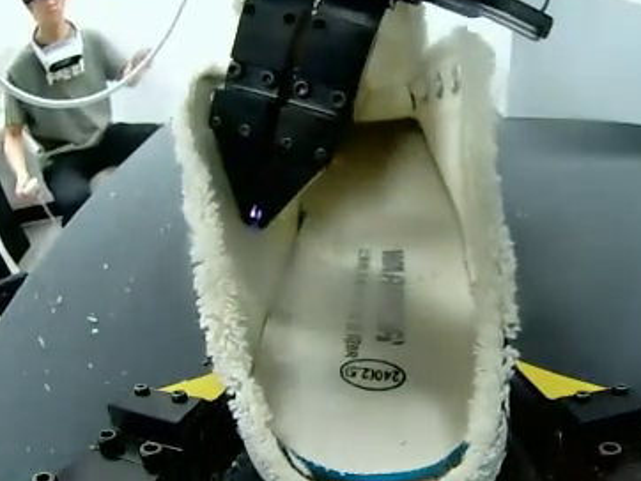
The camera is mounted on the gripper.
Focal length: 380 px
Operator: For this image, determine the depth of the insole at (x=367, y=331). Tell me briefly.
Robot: The insole at (x=367, y=331) sits 0.109 m from the camera.
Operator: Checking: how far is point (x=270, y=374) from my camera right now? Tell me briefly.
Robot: From the viewpoint of this photo, point (x=270, y=374) is 0.096 m away.
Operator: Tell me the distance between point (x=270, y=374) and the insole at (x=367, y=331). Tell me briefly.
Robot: A string stretched from point (x=270, y=374) to the insole at (x=367, y=331) would measure 0.032 m.
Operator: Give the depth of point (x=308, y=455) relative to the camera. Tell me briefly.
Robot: The estimated depth of point (x=308, y=455) from the camera is 0.072 m.
